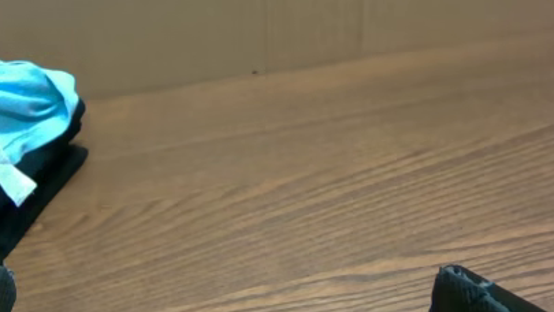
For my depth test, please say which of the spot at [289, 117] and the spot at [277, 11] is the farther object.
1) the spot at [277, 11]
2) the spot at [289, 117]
1

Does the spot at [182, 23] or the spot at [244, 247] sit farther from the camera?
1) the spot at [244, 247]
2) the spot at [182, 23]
2

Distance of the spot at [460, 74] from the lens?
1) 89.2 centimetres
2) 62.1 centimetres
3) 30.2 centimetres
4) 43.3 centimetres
2

